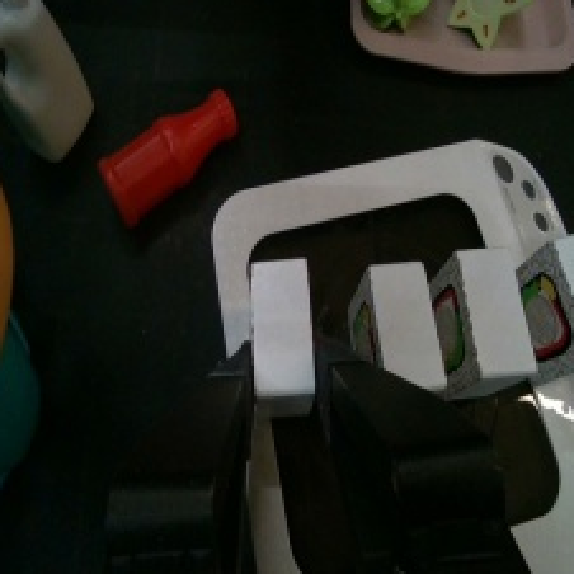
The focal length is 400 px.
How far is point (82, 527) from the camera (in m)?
0.179
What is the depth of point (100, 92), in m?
0.243
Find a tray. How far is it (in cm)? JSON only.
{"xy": [544, 36], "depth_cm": 26.3}
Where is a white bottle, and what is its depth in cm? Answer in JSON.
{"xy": [41, 85], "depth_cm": 19.7}
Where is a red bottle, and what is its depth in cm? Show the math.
Location: (163, 158)
Edges: (113, 195), (235, 112)
Apparent size = sqrt((235 - 113)**2 + (195 - 112)**2) = 148 px
Physical size ~ 7.1 cm
Depth = focal length * physical size / apparent size = 400 * 7.1 / 148 = 19.2 cm
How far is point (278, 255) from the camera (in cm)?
18.3
